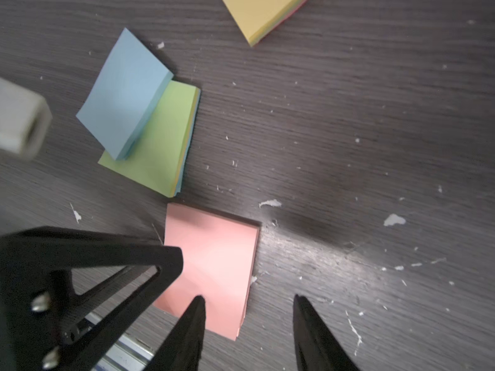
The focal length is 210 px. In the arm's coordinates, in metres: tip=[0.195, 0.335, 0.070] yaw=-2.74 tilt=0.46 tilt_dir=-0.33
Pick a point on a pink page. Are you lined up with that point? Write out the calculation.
Pink page: at (217, 241)
Where the gripper would land: (282, 251)
Offset right in the image ≈ -0.047 m
Offset up in the image ≈ 0.002 m
Image right, in the arm's axes = (cos(yaw), sin(yaw)) = (cos(-2.74), sin(-2.74)) = (-0.920, -0.391)
Image up, in the arm's axes = (-sin(yaw), cos(yaw)) = (0.391, -0.920)
Move = offset right × image right + offset up × image up = -0.047 × (-0.920, -0.391) + 0.002 × (0.391, -0.920) = (0.044, 0.017) m
New position = tip + move = (0.195, 0.335) + (0.044, 0.017) = (0.239, 0.352) m
Distance to move = √(0.044² + 0.017²) = 0.047 m
Lined up (within 0.02 m)? 0.047 ≥ 0.02, so no
